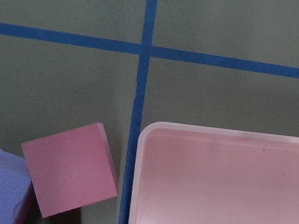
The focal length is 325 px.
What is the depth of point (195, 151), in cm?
31.6
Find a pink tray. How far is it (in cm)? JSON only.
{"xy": [245, 220], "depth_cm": 32.5}
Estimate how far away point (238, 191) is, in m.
0.322
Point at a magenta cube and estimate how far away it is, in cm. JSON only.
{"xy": [69, 169], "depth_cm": 25.0}
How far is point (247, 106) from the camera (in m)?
0.320
